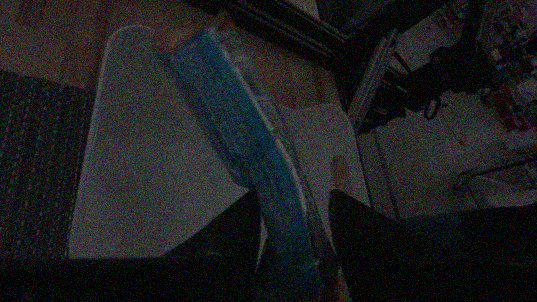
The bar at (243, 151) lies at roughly 88 mm from the camera.
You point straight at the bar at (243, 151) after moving 19 mm to the left and 26 mm up.
